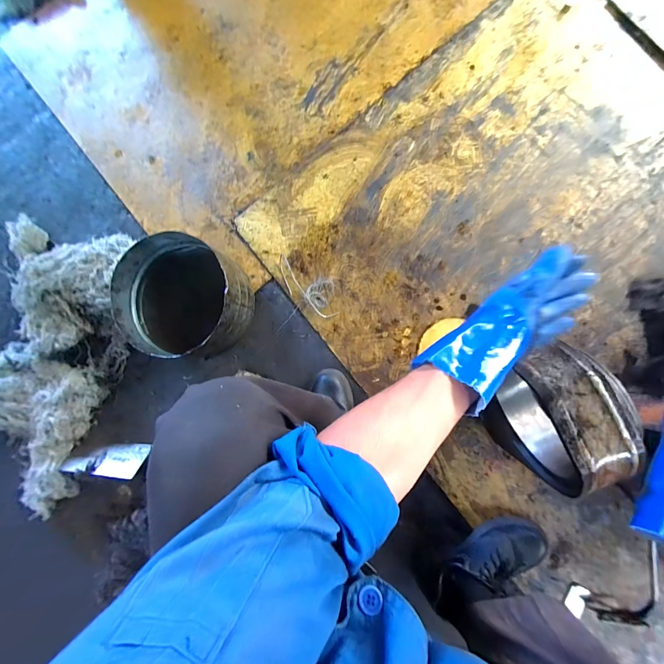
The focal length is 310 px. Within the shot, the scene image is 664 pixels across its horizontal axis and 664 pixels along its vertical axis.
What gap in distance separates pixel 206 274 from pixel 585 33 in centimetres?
106.4

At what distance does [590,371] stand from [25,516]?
128.0cm

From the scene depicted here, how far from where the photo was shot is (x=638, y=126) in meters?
0.728

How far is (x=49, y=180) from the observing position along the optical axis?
0.822m

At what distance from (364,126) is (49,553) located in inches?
53.80

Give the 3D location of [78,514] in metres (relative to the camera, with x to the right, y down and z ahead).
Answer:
(-0.675, 0.486, 0.833)

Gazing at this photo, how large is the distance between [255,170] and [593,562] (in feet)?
3.870

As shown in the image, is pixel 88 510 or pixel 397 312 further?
pixel 88 510

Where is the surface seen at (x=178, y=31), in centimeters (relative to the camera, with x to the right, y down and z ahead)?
(-41.3, -80.7, 84.1)

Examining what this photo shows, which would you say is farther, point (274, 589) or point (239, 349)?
point (239, 349)

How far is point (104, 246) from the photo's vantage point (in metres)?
0.728

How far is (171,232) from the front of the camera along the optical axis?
69.9 cm

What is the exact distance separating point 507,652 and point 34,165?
1.440m

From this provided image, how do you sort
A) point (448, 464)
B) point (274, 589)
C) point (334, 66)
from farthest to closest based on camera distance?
point (334, 66)
point (448, 464)
point (274, 589)

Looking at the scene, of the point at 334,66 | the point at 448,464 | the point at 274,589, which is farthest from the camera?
the point at 334,66

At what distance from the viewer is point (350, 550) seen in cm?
23.3

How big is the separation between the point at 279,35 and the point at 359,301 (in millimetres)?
741

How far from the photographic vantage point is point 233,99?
2.665 feet

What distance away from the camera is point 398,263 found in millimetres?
737

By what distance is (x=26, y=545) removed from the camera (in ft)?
2.666

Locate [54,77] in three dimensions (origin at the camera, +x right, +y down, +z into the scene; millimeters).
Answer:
(-745, -683, 842)

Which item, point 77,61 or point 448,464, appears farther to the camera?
point 77,61

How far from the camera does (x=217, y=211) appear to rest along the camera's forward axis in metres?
0.789
